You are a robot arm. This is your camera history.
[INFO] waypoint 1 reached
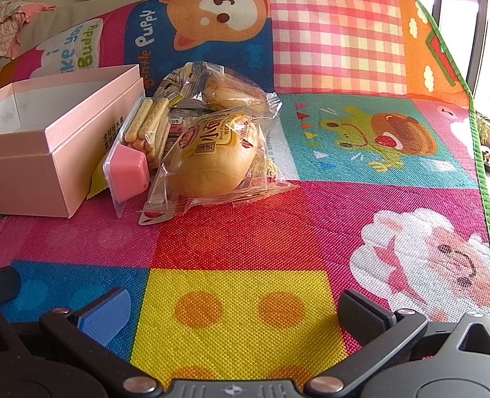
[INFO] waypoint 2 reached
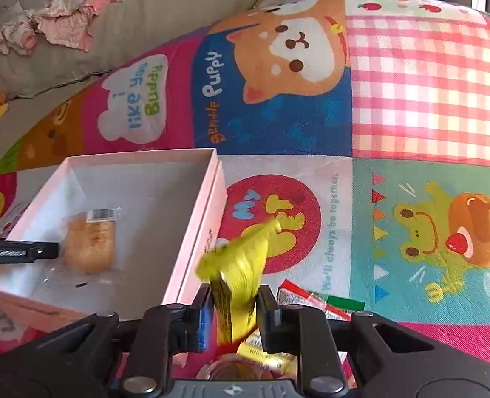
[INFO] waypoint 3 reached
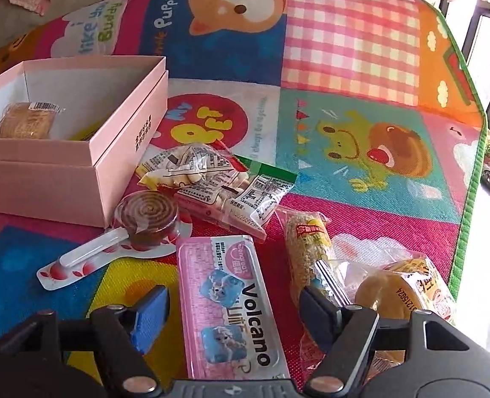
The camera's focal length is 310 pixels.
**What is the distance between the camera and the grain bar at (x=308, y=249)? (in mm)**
roughly 183 mm

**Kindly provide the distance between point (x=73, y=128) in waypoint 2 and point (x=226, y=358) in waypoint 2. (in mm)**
roughly 437 mm

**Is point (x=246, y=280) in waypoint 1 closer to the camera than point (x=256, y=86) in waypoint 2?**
yes

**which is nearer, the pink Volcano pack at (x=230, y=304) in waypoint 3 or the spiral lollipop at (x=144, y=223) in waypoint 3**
the pink Volcano pack

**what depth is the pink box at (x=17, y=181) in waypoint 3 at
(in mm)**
roughly 174 mm

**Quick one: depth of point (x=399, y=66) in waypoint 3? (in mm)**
roughly 381 mm

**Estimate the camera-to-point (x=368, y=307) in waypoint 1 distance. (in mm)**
roughly 104 mm

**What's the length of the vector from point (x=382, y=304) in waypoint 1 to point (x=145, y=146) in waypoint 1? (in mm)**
roughly 183 mm

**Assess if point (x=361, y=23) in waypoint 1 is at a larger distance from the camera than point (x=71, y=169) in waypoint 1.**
yes

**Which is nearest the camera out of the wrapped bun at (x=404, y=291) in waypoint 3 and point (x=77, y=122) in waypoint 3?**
the wrapped bun at (x=404, y=291) in waypoint 3

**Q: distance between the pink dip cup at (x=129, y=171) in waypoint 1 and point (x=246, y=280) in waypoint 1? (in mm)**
roughly 99 mm

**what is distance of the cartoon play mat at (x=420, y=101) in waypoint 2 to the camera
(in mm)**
roughly 317 mm

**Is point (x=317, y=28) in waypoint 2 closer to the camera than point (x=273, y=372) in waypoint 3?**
no

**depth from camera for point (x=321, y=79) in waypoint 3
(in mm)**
roughly 391 mm

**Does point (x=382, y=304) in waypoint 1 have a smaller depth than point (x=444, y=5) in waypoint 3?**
yes

